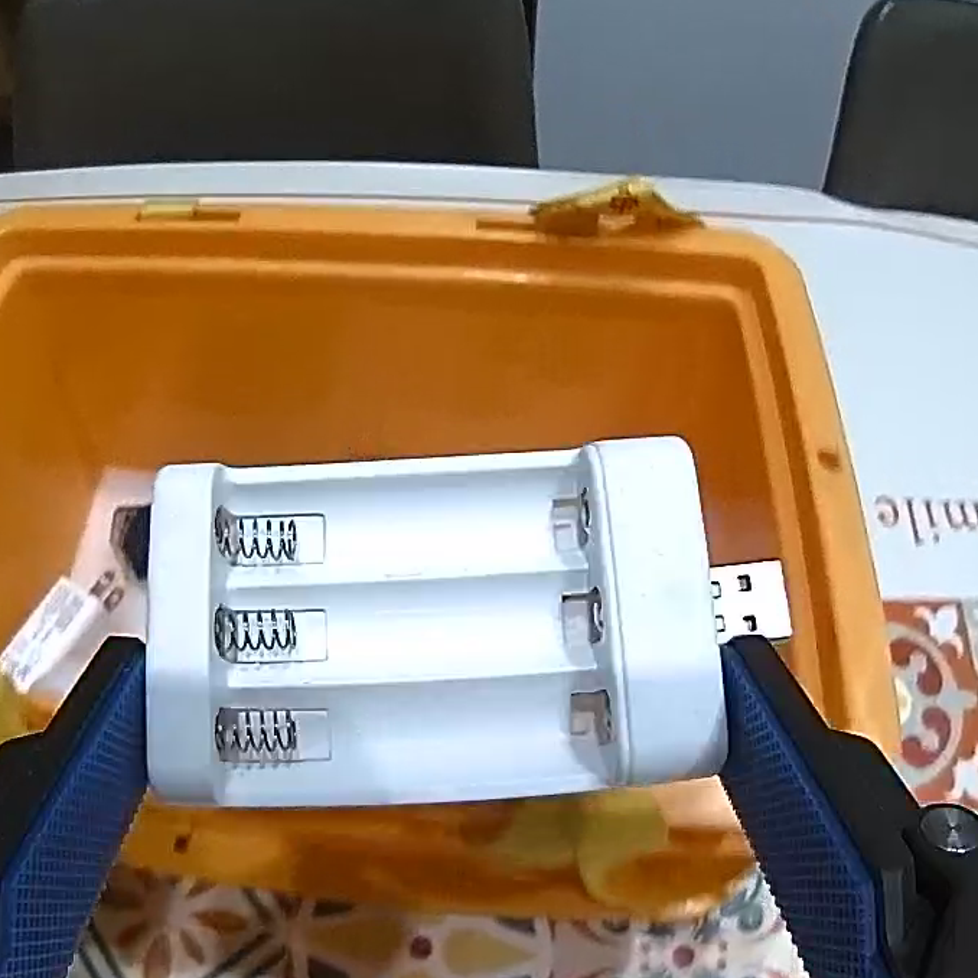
(1) Planning a pinch grasp on the white battery holder: how wide is it? [cm]
Solution: 5
(2) So how long's the white battery holder? [cm]
Solution: 7
(3) How far would I have to move to get from the white battery holder at [432, 613] to the orange bin at [812, 439] in a straight line? [cm]
Solution: 15
